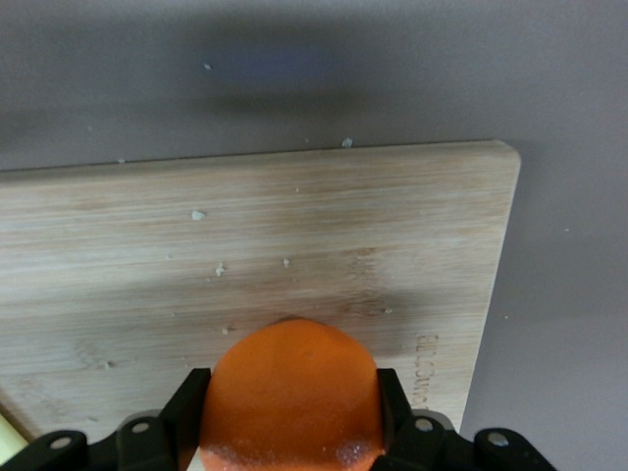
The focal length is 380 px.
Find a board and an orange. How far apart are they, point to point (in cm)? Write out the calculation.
Board: pixel (142, 267), depth ≈ 14.6 cm
Orange: pixel (292, 396), depth ≈ 12.3 cm
Gap across the image ≈ 7.2 cm
Depth gap = 14.6 − 12.3 = 2.3 cm
Distance = √(gap across the image² + depth gap²) = √(7.2² + 2.3²) = 7.6 cm
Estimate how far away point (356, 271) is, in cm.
15.0
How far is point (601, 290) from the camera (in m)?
0.182
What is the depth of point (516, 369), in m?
0.209
